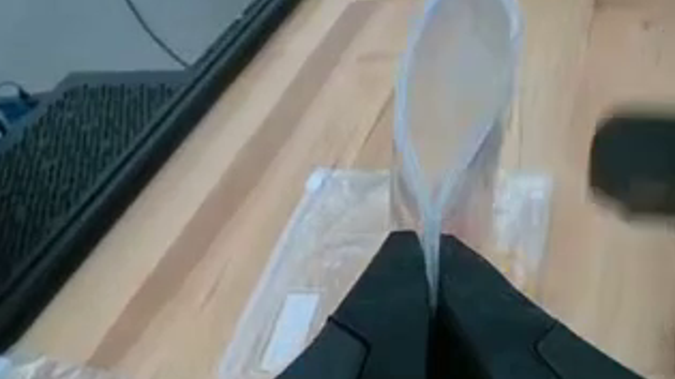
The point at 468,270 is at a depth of 9.0 centimetres.
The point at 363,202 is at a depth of 43.1 centimetres.
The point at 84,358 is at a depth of 38.5 centimetres.
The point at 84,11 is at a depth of 276.0 centimetres.
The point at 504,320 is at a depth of 7.5 centimetres.
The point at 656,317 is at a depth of 32.7 centimetres.
